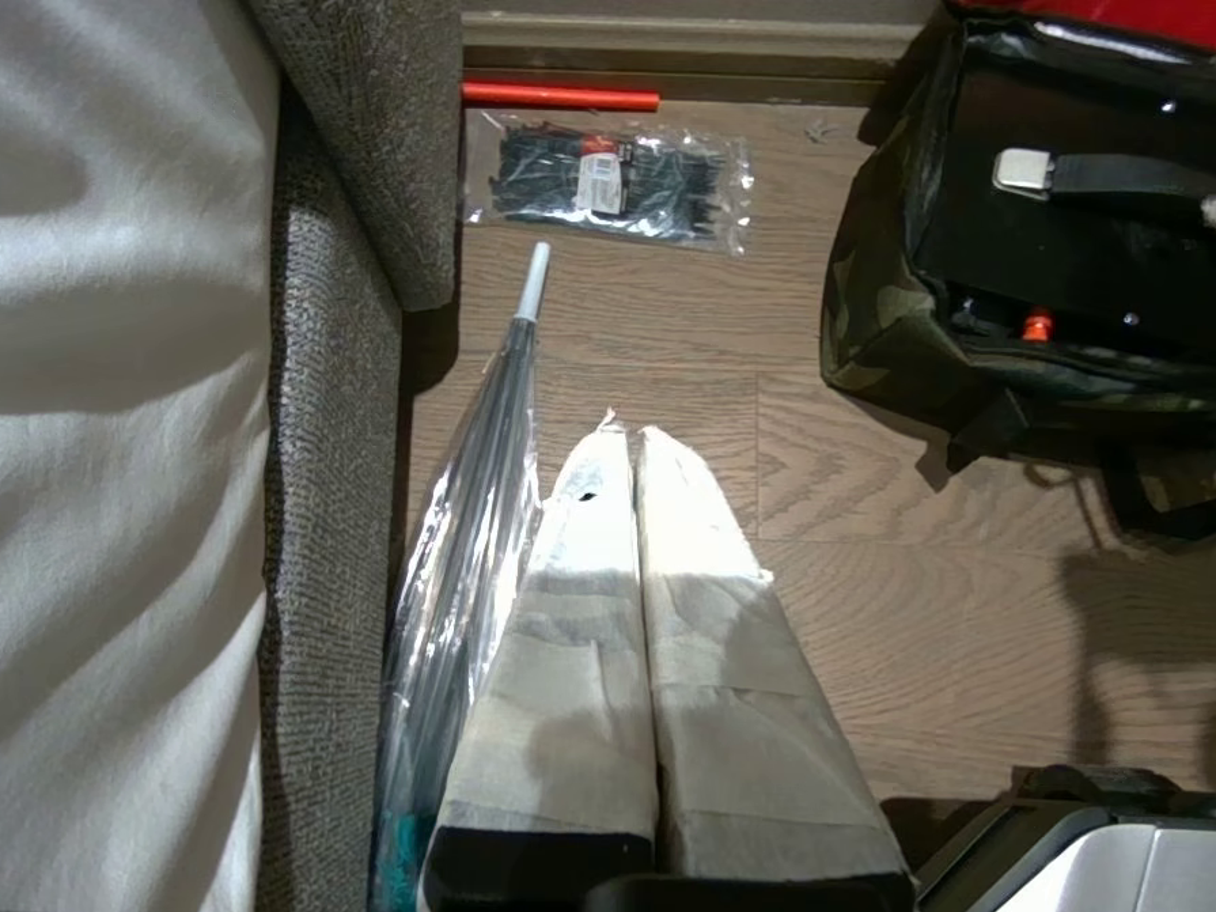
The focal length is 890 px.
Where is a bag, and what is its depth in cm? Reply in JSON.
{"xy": [1054, 317], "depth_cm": 54.0}
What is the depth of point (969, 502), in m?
0.662
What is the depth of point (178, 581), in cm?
25.3
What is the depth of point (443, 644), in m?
0.596
